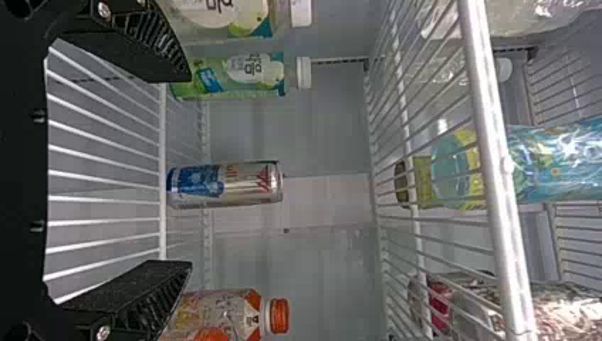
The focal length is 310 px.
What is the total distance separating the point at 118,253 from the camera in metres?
0.422

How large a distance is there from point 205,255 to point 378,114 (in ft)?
1.153

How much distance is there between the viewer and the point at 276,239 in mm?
513

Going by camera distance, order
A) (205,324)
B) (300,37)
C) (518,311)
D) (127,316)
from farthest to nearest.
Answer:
(300,37)
(205,324)
(518,311)
(127,316)

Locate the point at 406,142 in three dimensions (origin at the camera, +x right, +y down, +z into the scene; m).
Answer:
(0.111, -0.029, 0.338)

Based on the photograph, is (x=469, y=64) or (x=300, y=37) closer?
(x=469, y=64)

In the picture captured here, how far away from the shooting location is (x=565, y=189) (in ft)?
0.744

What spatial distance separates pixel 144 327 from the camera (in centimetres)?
12.2

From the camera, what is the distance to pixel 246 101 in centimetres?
54.2

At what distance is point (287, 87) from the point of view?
0.391 metres

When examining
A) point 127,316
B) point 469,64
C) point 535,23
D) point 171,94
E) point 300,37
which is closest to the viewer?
point 127,316

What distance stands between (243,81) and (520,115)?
0.474 m

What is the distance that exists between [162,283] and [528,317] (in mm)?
188

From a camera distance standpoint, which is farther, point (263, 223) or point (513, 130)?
point (263, 223)

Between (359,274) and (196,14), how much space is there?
17.10 inches

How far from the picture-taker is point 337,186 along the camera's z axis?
1.668ft

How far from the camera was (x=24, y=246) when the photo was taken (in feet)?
0.237

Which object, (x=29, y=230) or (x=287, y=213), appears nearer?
(x=29, y=230)

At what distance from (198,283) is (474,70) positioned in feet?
1.514

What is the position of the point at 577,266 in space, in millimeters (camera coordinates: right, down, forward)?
(407, 146, 459)

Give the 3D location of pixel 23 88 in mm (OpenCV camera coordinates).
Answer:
(-67, -19, 72)

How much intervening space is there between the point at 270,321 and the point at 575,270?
0.460 metres

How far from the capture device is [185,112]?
1.630 feet
